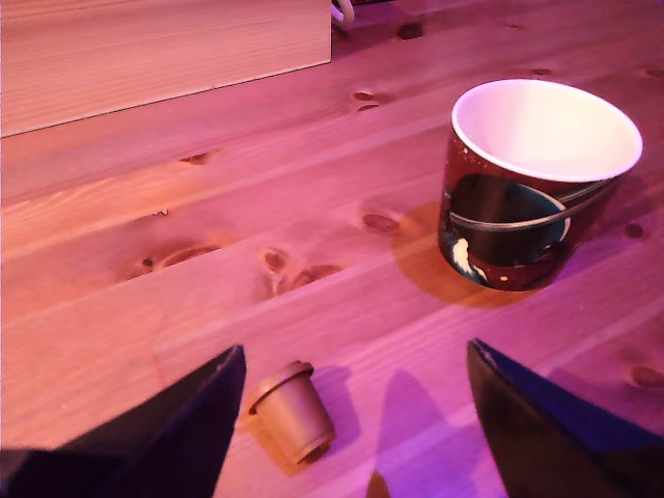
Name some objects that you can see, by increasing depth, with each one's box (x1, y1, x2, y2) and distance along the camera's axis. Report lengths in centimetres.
- small brown plastic pot: [249, 361, 335, 464]; 18.3 cm
- dark red paper cup: [439, 80, 642, 290]; 25.9 cm
- wooden box: [2, 0, 331, 136]; 32.2 cm

